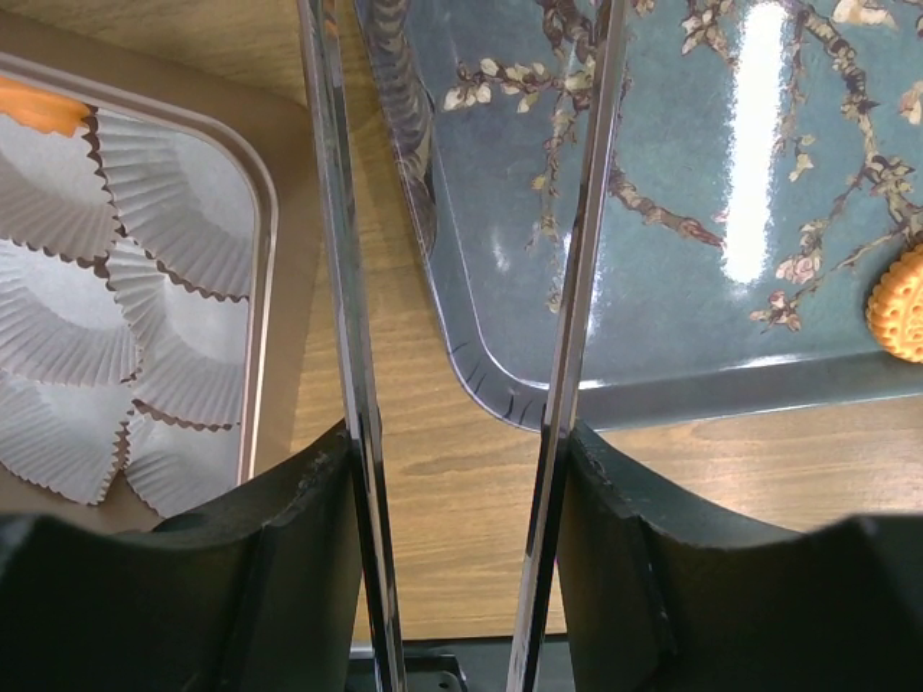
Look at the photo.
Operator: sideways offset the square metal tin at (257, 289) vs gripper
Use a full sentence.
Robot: Relative to the jaws, the side-to-side position of the square metal tin at (257, 289) is 60 millimeters left.
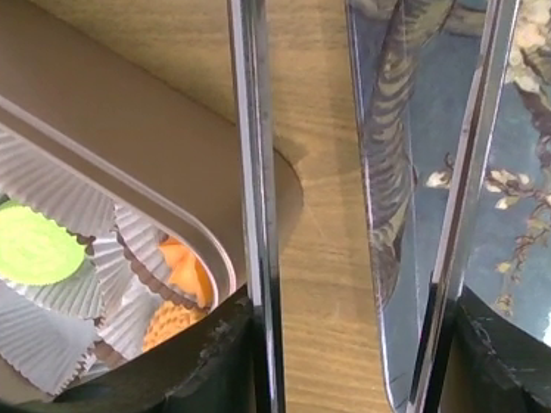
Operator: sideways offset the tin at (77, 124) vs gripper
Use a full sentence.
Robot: Relative to the jaws, the side-to-side position of the tin at (77, 124) is 87 millimeters left.
